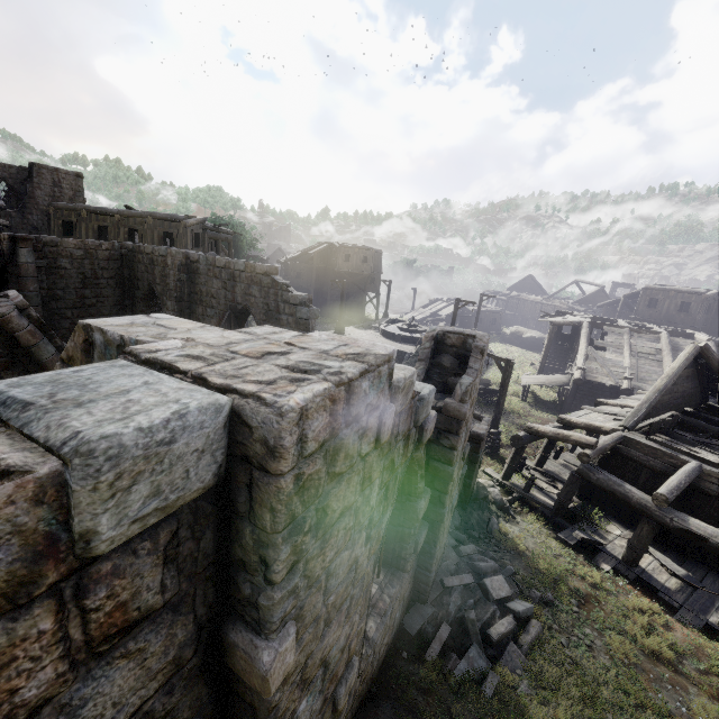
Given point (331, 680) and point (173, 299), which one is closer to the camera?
point (331, 680)

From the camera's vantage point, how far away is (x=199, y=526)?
1729 mm

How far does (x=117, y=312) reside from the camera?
19531 millimetres

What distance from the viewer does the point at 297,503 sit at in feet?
6.06

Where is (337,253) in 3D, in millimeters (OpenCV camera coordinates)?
(-2656, -12874, 43594)

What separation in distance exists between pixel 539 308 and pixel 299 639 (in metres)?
57.1

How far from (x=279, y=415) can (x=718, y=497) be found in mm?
15079

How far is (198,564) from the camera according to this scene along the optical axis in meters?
1.78

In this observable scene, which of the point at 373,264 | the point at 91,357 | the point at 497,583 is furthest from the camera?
the point at 373,264

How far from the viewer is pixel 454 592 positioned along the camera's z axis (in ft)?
27.3

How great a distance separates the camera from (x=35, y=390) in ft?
4.88

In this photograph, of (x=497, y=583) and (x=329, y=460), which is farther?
(x=497, y=583)

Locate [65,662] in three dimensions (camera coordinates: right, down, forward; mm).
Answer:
(-1061, 1093, 1298)

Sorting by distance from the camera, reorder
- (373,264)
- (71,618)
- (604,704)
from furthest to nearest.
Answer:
(373,264) → (604,704) → (71,618)

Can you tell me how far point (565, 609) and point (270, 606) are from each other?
10326 millimetres

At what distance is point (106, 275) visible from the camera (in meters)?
18.6

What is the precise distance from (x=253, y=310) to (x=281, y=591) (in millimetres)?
14642

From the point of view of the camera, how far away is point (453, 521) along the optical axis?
1139cm

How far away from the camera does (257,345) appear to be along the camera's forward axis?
2.51 metres

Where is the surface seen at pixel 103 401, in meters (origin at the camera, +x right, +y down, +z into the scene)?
(-1.02, 0.17, 1.43)

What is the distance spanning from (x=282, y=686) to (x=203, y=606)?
0.84m

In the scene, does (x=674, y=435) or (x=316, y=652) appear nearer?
(x=316, y=652)

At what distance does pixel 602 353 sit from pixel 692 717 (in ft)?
70.0
